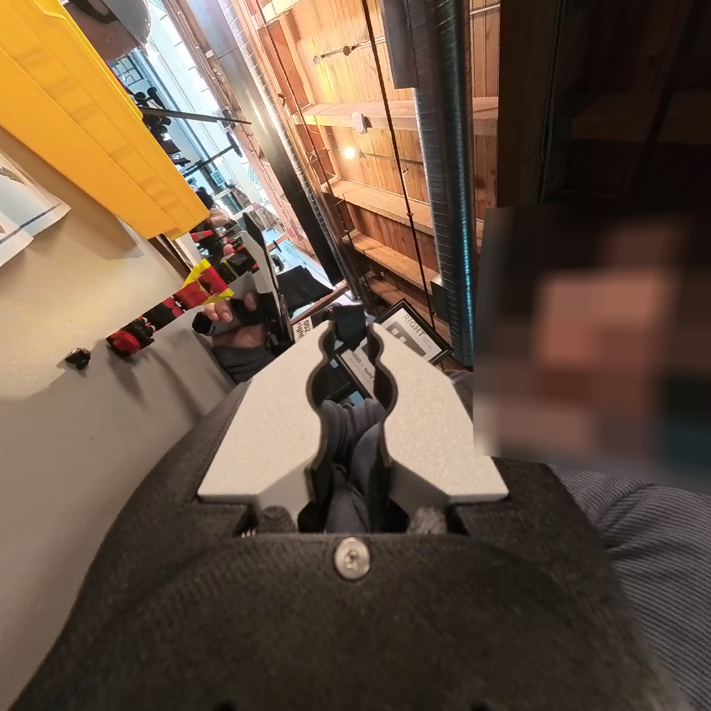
depth reading for pixel (494,174) (centimetres): 310.5
depth reading for pixel (156,384) (centimetres): 20.9
depth reading for pixel (460,180) (centimetres): 255.7
depth reading for pixel (703,169) (centimetres): 183.5
depth reading for pixel (87,74) (centimetres): 26.1
depth reading for pixel (389,443) (centimetres): 7.5
pixel (22,489) depth from viewpoint (centimetres): 9.3
